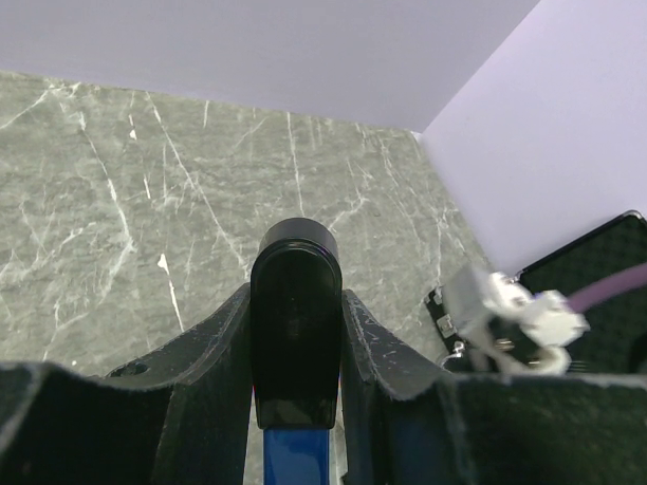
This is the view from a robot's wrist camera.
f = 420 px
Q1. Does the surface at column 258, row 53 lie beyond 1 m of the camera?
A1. no

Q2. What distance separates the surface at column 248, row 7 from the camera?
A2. 0.552 m

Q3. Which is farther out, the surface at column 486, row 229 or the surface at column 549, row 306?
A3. the surface at column 486, row 229

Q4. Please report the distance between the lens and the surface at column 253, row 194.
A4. 0.585 m

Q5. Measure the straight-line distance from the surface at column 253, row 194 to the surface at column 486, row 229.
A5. 0.494 m

